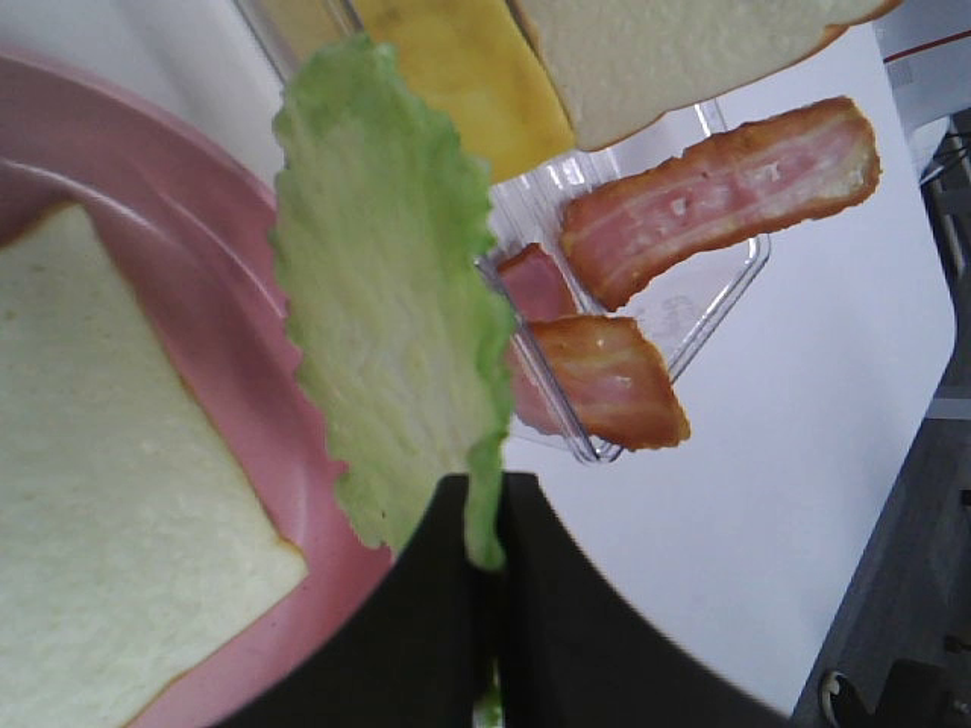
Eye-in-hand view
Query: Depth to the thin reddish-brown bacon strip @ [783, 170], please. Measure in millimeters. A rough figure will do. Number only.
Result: 284
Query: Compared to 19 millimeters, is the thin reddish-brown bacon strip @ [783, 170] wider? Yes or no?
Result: Yes.
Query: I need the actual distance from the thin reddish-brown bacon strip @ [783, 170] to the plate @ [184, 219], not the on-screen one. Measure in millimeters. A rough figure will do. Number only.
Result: 213
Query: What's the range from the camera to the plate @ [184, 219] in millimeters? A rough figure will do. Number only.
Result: 190
